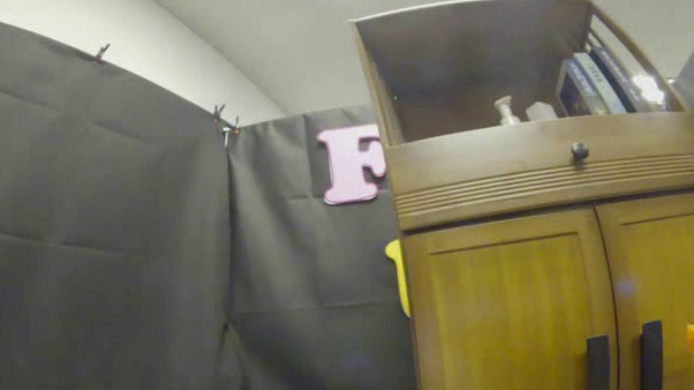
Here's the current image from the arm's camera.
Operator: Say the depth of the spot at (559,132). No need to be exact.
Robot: About 317 millimetres.
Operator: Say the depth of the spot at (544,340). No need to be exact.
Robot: About 264 millimetres.
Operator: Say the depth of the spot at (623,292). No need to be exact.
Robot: About 256 millimetres.
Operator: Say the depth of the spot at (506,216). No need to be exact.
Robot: About 307 millimetres.
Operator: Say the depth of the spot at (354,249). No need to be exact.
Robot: About 697 millimetres.
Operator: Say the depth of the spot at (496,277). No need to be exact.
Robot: About 290 millimetres.
